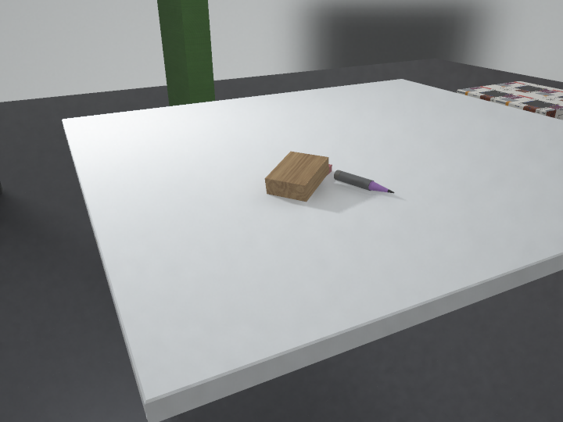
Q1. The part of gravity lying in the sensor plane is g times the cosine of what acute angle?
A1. ~26 deg

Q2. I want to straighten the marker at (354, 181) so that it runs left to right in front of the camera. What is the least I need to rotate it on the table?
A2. ~44 deg

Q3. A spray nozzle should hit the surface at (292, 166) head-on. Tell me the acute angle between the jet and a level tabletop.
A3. ~80 deg

